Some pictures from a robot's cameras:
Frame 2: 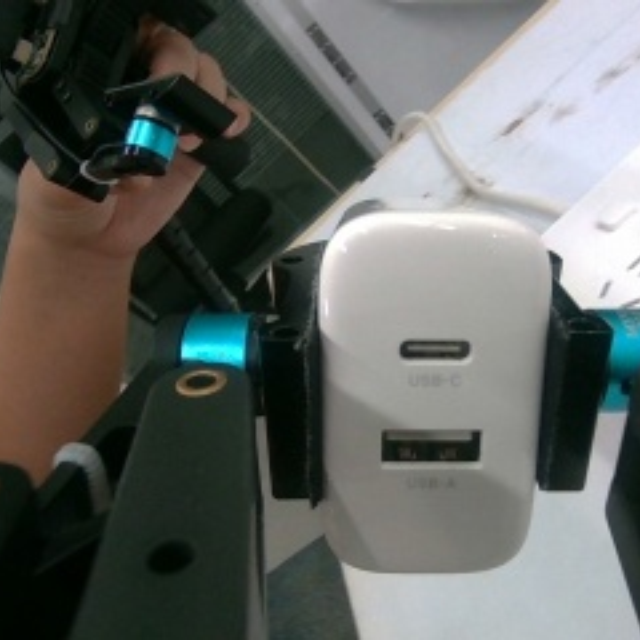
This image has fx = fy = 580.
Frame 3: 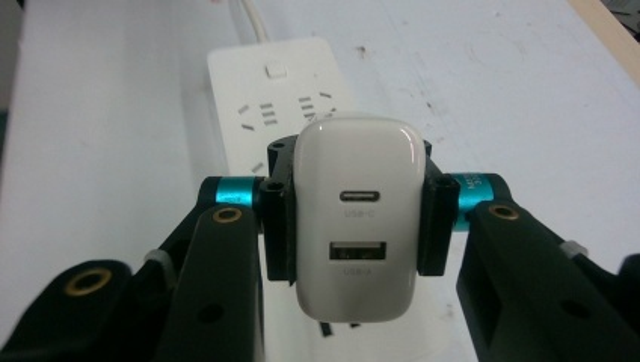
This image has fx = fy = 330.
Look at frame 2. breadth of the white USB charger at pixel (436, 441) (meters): 0.03
